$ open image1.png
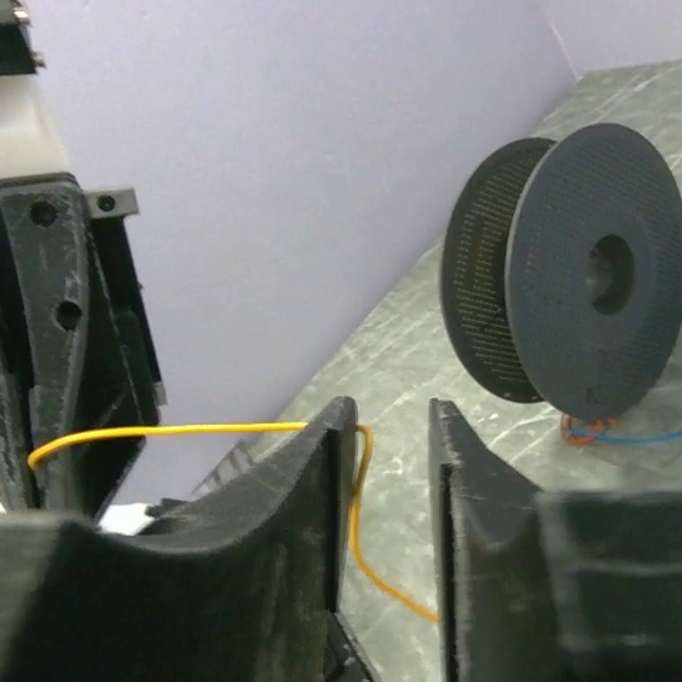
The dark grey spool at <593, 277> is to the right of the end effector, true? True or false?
true

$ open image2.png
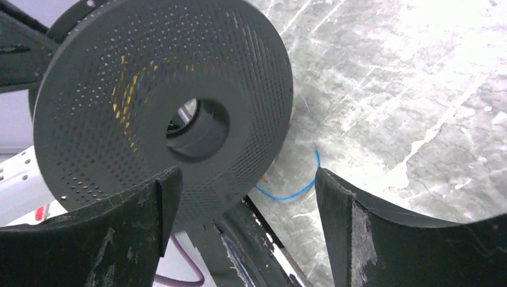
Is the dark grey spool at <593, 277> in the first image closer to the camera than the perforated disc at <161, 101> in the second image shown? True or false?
false

